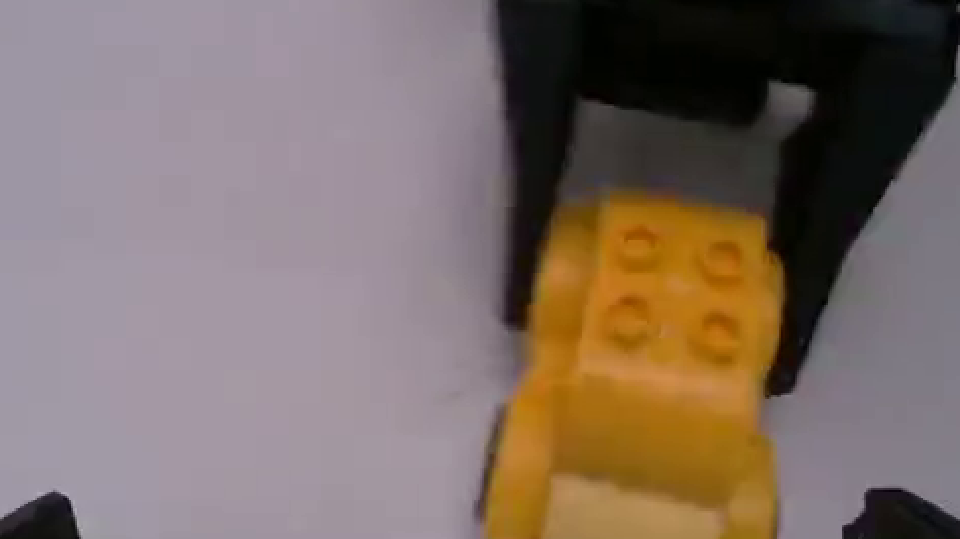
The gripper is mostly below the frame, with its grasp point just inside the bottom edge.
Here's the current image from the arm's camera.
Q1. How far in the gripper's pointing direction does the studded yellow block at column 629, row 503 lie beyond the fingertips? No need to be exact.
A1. About 2 in, forward only.

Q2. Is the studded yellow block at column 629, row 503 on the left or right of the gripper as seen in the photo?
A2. It's right for the studded yellow block at column 629, row 503.

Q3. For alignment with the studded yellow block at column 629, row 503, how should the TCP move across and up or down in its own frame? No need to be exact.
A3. It's 1 in right and 2 in down in the gripper's frame.

